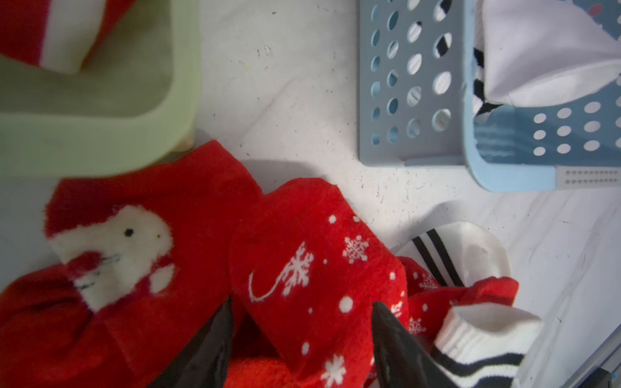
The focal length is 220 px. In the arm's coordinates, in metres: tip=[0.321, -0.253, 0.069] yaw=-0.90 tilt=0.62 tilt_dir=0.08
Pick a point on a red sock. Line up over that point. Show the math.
Red sock: pixel (302, 262)
Where the gripper would land: (301, 308)
Offset right in the picture: about 0.001 m
Offset up in the picture: about 0.019 m
Picture right, in the arm's axes = (cos(yaw), sin(yaw)) = (cos(-0.90), sin(-0.90)) = (0.622, -0.783)
Picture up, in the arm's axes = (-sin(yaw), cos(yaw)) = (0.783, 0.622)
Move = offset right * picture right + offset up * picture up = 0.001 * (0.622, -0.783) + 0.019 * (0.783, 0.622) = (0.015, 0.011) m
New position = tip + move = (0.321, -0.253) + (0.015, 0.011) = (0.336, -0.242) m
Distance to move = sqrt(0.015^2 + 0.011^2) = 0.019 m
Lined up to begin with (within 0.02 m)? 0.019 < 0.02, so yes
